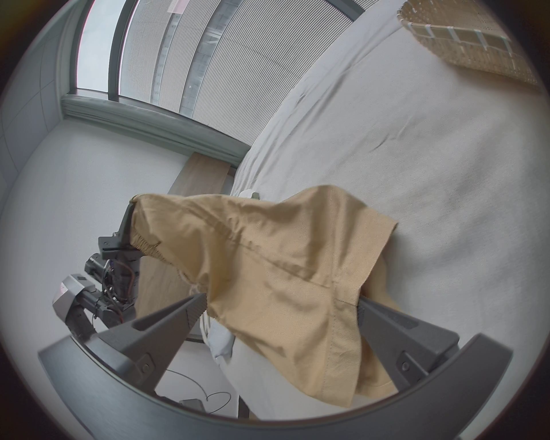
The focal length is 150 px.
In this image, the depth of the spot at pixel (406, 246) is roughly 11 cm.
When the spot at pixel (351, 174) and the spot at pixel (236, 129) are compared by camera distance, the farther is the spot at pixel (236, 129).
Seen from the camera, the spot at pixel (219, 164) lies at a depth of 132 cm.
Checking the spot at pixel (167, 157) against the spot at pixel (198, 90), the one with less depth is the spot at pixel (198, 90).
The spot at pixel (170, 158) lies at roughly 117 cm from the camera.
